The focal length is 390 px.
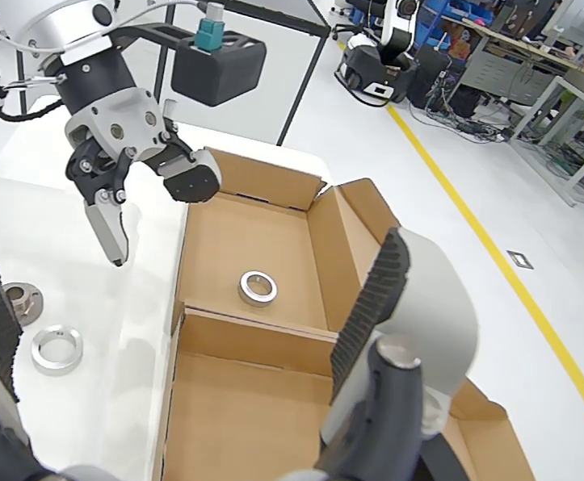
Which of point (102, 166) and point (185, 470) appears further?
point (185, 470)

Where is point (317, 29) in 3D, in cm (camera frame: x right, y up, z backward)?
(5.5, 50.2, -95.1)

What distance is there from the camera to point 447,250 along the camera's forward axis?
231.3 centimetres

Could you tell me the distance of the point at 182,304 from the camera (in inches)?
15.11

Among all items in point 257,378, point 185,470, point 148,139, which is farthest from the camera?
point 257,378

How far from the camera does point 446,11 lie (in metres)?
4.462

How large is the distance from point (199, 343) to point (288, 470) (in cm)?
15.0

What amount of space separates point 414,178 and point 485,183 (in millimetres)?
715

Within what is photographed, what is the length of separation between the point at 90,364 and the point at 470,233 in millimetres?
2503

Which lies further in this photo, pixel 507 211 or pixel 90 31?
pixel 507 211

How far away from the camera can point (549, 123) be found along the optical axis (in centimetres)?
466.2

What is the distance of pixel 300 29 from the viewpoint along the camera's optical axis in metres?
0.946

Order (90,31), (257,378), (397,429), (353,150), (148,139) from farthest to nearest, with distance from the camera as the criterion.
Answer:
(353,150) → (257,378) → (148,139) → (90,31) → (397,429)

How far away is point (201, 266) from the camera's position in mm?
511

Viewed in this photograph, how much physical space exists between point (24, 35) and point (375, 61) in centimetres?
365.8

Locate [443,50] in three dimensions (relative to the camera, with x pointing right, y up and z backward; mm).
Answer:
(1530, 1979, -4391)

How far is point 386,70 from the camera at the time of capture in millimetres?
3530

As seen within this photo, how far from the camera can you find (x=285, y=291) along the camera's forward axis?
0.543 meters

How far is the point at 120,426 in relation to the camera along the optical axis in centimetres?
33.3

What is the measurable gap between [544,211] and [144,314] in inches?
134.94

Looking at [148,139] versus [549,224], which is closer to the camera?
[148,139]

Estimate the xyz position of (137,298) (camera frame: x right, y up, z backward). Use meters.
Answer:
(-0.185, -0.069, -0.436)

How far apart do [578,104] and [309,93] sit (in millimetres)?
2806
